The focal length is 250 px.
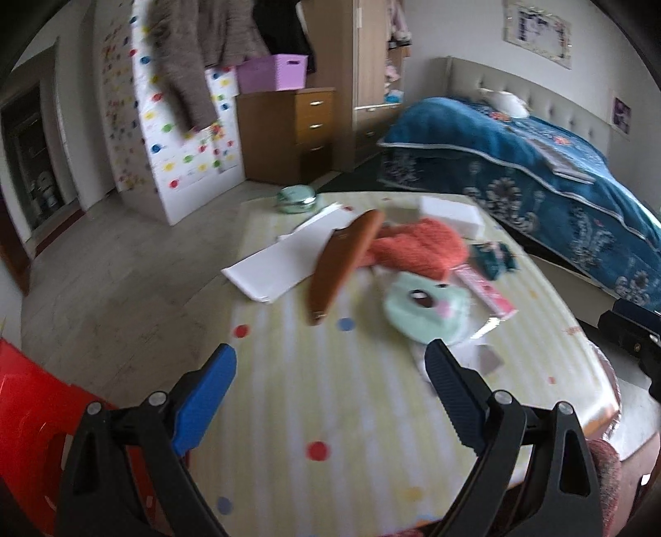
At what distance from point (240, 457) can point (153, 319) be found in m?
0.835

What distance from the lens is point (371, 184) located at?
1474 mm

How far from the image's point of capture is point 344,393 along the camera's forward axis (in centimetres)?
18.5

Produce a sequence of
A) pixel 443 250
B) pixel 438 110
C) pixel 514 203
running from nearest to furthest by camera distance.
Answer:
pixel 443 250 < pixel 438 110 < pixel 514 203

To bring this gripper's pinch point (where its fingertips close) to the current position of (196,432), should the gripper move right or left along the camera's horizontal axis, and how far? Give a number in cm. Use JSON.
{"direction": "left", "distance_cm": 4.5}

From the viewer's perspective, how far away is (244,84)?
1.102 metres

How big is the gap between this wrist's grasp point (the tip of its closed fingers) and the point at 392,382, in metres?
0.092

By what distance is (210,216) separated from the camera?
4.085 feet

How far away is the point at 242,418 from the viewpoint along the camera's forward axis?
0.167 meters

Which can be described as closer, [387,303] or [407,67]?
[387,303]

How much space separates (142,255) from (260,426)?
4.117 feet

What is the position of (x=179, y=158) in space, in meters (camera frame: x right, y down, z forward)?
(-0.782, -0.626, 1.050)

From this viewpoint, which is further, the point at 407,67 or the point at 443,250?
the point at 407,67

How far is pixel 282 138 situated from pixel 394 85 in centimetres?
152.3

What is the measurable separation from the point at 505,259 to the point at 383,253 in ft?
0.593

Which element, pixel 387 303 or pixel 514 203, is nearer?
pixel 387 303

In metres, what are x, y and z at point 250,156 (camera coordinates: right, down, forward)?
(-0.494, -0.765, 1.404)

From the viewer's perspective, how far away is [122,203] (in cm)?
153.1

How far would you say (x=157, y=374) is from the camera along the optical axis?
1.992ft

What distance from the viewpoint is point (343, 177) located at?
155.7 centimetres

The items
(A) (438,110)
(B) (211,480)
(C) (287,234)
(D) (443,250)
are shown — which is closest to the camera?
(B) (211,480)

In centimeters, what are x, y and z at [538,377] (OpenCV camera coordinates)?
(20.9, 9.8, 17.6)

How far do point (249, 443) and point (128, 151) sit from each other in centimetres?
158.8

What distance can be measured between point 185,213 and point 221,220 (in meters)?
0.267

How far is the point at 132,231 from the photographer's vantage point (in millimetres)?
1196

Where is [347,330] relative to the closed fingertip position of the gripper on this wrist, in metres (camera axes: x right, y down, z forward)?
(0.016, 0.012, 0.098)

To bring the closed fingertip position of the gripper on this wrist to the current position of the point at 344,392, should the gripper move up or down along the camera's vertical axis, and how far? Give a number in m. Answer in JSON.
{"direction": "down", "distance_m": 0.053}
